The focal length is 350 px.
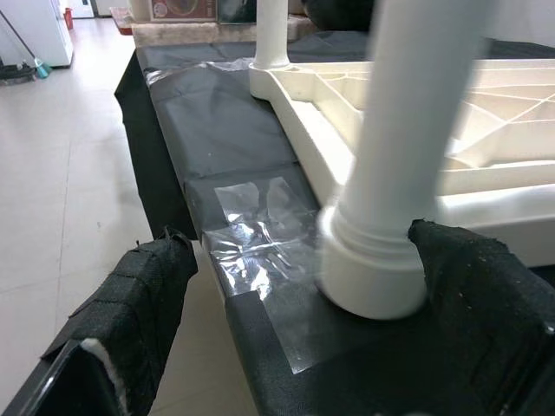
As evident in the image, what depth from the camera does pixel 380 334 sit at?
6.28 inches

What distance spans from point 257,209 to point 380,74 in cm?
13.6

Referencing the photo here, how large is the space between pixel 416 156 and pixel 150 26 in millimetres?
1068

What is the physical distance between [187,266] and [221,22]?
1111 millimetres

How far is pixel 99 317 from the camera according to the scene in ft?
0.206

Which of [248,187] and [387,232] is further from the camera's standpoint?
[248,187]

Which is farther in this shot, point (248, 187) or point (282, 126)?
point (282, 126)

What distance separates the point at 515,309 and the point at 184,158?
28.7 cm

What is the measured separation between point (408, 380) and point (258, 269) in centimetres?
9.0

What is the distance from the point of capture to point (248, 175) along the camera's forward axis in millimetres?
283

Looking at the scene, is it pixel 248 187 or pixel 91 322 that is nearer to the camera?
pixel 91 322

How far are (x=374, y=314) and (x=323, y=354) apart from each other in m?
0.032

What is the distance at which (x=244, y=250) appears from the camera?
208 mm

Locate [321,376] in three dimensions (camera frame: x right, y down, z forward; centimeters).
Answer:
(1.7, 7.0, 14.3)

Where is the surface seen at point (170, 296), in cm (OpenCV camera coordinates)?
(-2.6, 2.2, 8.5)

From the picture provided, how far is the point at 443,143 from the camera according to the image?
12.5 centimetres

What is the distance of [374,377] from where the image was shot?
0.468 ft

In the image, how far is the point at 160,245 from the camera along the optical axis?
0.287ft

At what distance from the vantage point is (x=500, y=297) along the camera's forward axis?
6.8cm

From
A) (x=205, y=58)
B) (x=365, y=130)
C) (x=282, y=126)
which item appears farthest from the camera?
(x=205, y=58)

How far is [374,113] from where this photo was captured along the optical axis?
0.135 meters

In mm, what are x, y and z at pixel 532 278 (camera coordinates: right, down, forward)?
(48, 14, 67)

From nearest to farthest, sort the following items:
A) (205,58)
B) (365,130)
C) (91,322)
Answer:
(91,322) < (365,130) < (205,58)
